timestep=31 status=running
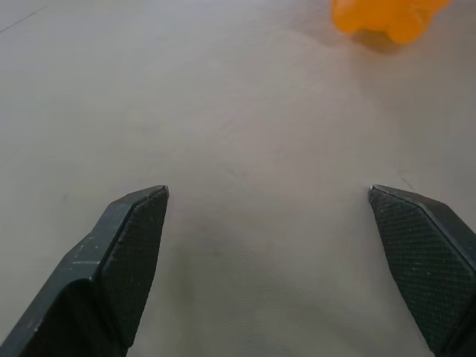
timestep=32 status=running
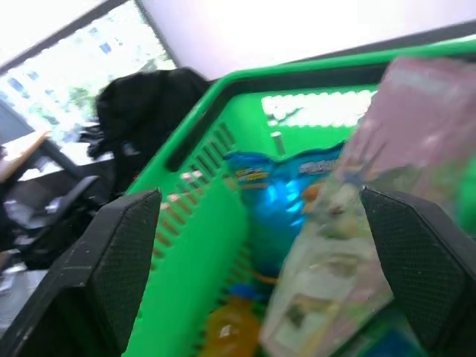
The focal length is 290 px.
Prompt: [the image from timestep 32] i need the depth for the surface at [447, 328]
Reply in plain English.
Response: The surface at [447, 328] lies at roughly 6.5cm from the camera.

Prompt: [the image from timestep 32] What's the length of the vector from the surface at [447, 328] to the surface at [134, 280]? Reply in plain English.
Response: The estimated distance from the surface at [134, 280] to the surface at [447, 328] is 7.5cm.

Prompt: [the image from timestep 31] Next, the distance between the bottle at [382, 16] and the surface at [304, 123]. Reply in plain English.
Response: Measured in 3D, the distance from the bottle at [382, 16] to the surface at [304, 123] is 5.3cm.

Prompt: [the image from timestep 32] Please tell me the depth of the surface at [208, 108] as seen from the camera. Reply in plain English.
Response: Measured from the camera, the surface at [208, 108] is 35.7cm away.

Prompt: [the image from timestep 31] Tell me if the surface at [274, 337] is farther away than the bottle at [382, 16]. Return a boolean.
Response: False

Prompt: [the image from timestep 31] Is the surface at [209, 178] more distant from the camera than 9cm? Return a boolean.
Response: True

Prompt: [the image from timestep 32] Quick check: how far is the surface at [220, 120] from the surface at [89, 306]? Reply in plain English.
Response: distance from the surface at [220, 120] to the surface at [89, 306] is roughly 32.0cm

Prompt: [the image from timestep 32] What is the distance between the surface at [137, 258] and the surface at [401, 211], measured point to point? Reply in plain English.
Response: Measured in 3D, the distance from the surface at [137, 258] to the surface at [401, 211] is 7.4cm.

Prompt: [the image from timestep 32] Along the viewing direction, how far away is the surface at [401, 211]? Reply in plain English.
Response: Looking through the camera, the surface at [401, 211] is about 8.2cm away.

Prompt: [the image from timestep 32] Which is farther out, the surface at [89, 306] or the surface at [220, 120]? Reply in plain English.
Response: Between the surface at [89, 306] and the surface at [220, 120], the more distant from the lens is the surface at [220, 120].

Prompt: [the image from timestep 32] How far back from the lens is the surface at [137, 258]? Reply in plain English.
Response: The estimated depth of the surface at [137, 258] from the camera is 7.9cm.

